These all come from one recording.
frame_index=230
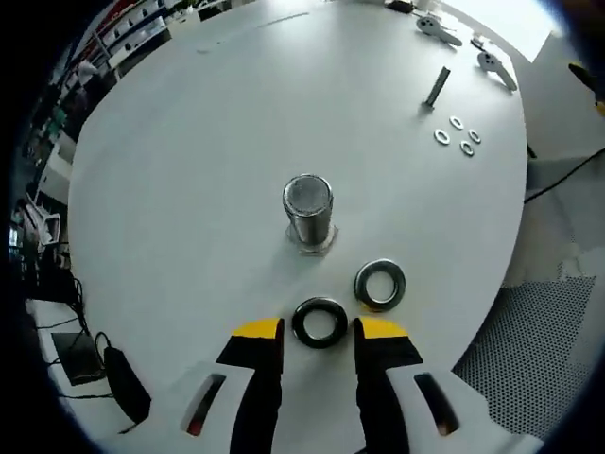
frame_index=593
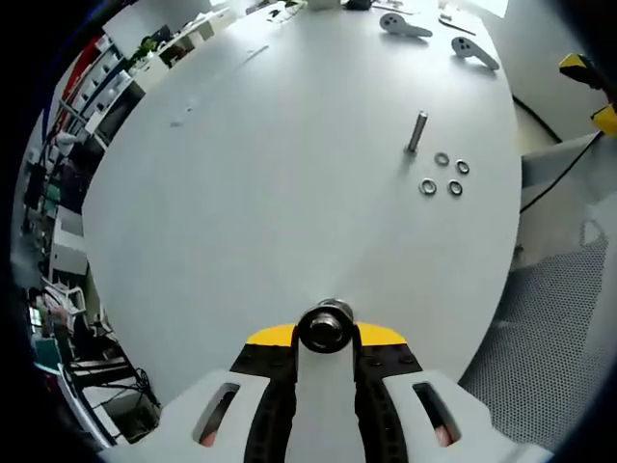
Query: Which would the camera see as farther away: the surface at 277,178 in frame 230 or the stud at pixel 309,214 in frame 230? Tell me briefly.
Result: The surface at 277,178 in frame 230.
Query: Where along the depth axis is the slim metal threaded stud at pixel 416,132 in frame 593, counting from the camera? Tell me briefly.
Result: Depth: 6.5 inches.
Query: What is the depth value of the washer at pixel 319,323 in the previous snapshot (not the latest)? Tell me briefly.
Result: That's 4.8 inches.
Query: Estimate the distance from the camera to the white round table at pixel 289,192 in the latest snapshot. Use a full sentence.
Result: The camera is 8.2 inches from the white round table at pixel 289,192 in the latest snapshot.
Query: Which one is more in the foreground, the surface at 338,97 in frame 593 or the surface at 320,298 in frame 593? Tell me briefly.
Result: The closer one is the surface at 320,298 in frame 593.
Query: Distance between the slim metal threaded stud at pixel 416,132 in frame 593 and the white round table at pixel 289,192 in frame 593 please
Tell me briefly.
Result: roughly 5.7 inches
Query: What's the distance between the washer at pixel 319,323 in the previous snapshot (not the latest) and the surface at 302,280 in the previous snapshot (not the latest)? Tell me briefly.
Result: ~1.2 inches
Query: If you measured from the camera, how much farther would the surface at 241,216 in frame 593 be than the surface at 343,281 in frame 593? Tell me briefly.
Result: It's 1.2 inches farther away.
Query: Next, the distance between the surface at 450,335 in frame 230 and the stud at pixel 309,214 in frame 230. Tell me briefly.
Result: It's about 5.7 inches.
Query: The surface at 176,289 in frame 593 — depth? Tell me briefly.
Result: The surface at 176,289 in frame 593 sits about 8.1 inches away.
